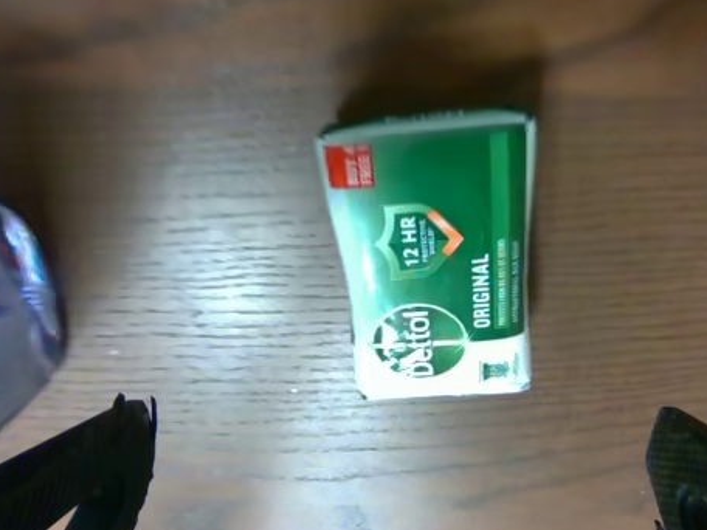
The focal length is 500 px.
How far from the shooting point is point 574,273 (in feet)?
0.537

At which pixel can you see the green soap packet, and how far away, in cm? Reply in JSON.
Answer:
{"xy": [434, 254], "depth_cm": 13.3}

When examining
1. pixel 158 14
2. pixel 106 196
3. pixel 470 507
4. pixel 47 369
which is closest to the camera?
pixel 158 14

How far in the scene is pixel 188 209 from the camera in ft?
0.555

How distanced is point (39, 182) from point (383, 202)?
0.116 metres

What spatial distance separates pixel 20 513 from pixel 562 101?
5.84 inches

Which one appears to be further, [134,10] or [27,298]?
[27,298]

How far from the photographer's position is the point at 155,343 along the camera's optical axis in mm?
196

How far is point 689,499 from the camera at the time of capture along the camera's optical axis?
76 millimetres

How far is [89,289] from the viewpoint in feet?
0.616

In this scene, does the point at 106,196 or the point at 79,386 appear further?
the point at 79,386

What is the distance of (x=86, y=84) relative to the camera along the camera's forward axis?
154mm

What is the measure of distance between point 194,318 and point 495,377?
109mm

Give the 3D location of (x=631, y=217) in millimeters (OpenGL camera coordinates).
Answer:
(89, 15, -153)

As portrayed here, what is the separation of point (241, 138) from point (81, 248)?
7.2cm

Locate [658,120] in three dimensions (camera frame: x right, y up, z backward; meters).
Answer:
(0.089, 0.042, -0.138)

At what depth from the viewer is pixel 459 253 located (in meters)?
0.132

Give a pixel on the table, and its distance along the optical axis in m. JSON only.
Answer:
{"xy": [684, 168], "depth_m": 0.144}

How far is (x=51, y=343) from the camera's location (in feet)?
0.629
